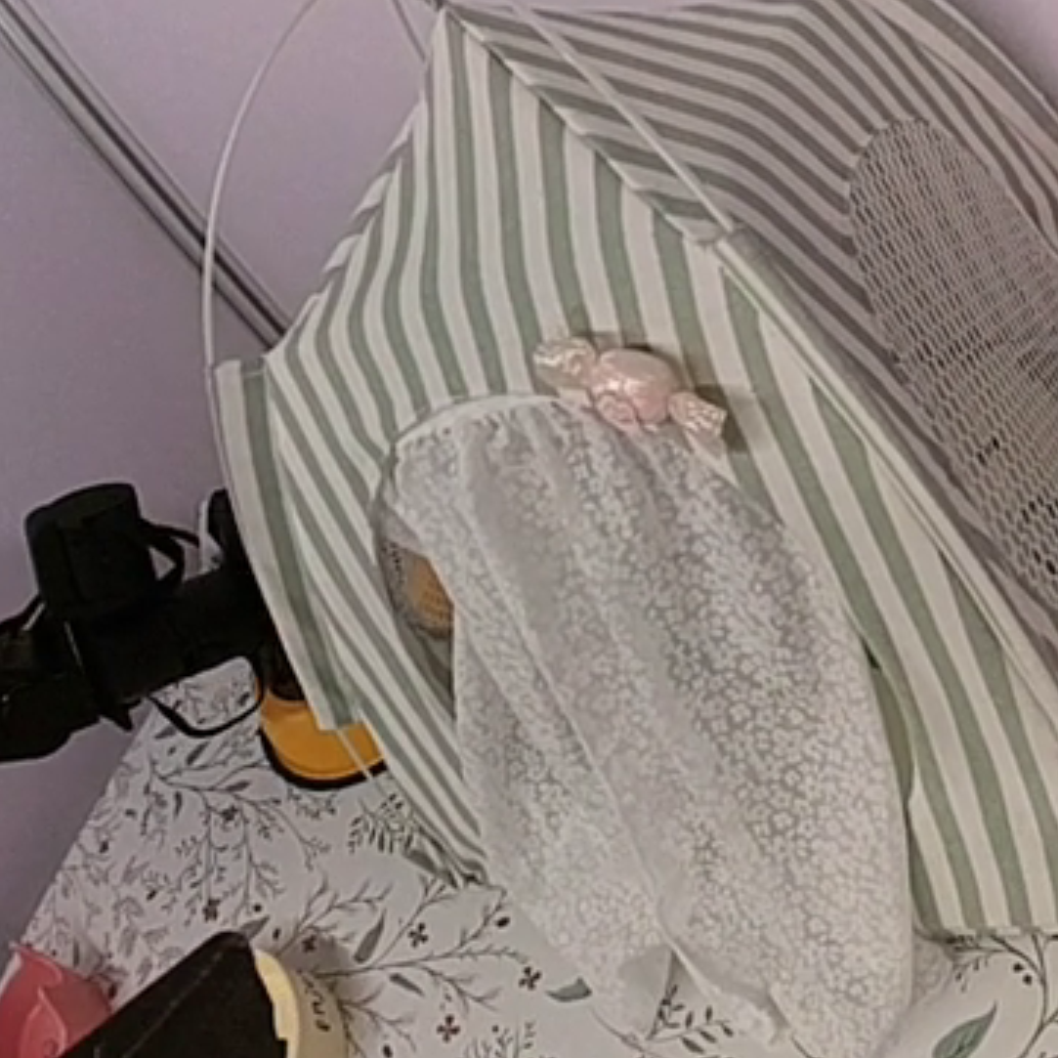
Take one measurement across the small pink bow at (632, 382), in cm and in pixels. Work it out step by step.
Real size ≈ 2.0 cm
Edges: (621, 428), (641, 352)
Size in the image = √((641 - 621)² + (428 - 352)²) = 79 px
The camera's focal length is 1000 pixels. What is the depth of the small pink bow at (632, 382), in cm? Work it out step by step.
Distance = focal length · real size / size in the image = 1000 · 2.0 / 79 = 25.3 cm
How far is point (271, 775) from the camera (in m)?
0.643
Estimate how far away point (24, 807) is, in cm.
73.4
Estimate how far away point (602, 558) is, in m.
0.307
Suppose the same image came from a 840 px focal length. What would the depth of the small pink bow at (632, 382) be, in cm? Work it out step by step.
Distance = focal length · real size / size in the image = 840 · 2.0 / 79 = 21.3 cm
